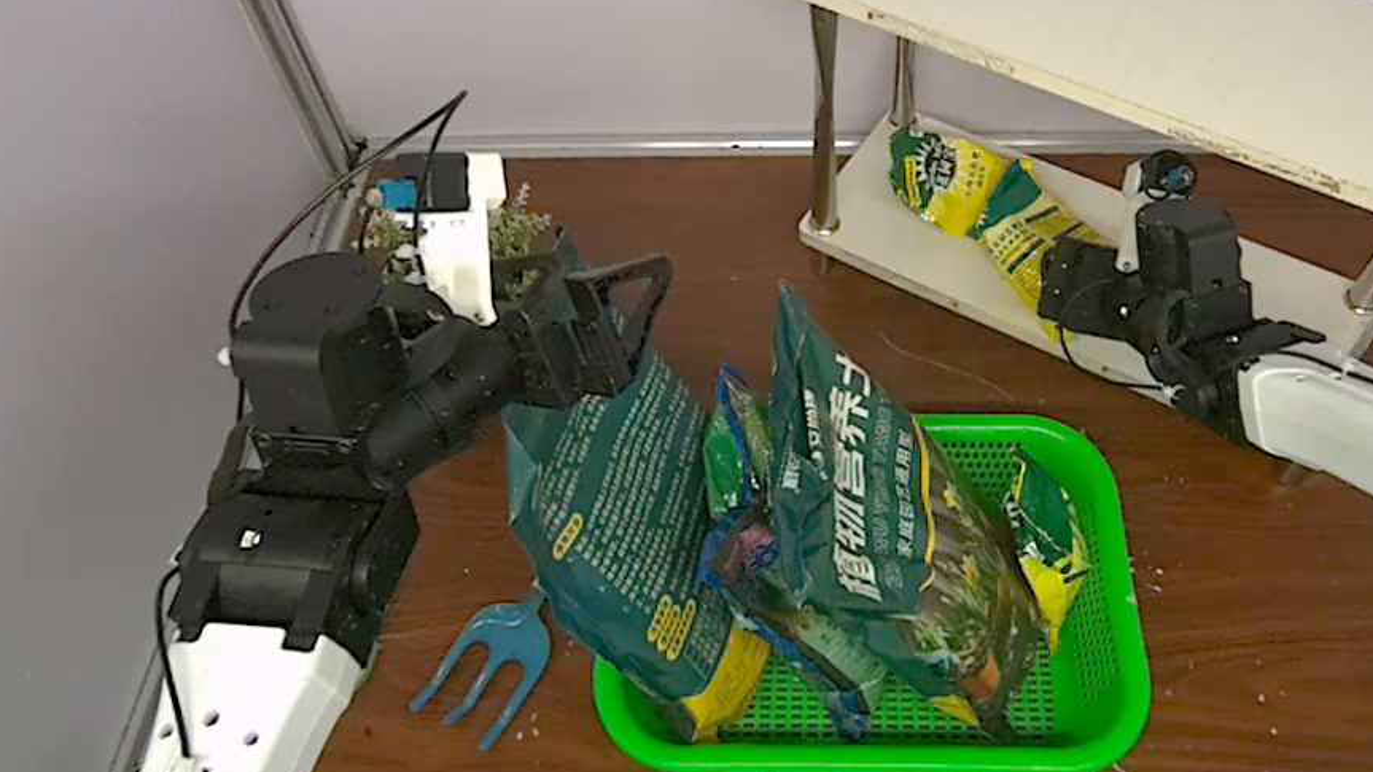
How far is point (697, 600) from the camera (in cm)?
76.5
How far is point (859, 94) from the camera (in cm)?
119.1
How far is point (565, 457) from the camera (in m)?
0.709
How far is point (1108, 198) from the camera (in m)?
1.102
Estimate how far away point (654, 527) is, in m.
0.751
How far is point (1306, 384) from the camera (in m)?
0.653
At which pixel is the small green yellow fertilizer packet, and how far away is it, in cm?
(1047, 522), 84.4 cm
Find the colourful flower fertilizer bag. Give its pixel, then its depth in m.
(740, 463), 0.782 m
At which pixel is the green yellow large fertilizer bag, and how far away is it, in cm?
(875, 518), 72.6 cm
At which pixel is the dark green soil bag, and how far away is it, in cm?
(614, 506), 72.6 cm
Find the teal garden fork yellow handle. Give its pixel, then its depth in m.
(492, 629), 0.887 m
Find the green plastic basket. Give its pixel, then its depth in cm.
(783, 720), 85.1 cm
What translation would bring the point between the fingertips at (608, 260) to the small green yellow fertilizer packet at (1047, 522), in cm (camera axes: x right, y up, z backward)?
29.4, -19.3, -14.9
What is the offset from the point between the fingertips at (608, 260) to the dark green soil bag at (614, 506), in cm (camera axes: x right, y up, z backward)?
-0.2, -15.6, -3.2
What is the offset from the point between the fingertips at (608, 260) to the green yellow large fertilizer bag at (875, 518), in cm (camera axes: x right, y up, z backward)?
16.2, -16.3, -3.1
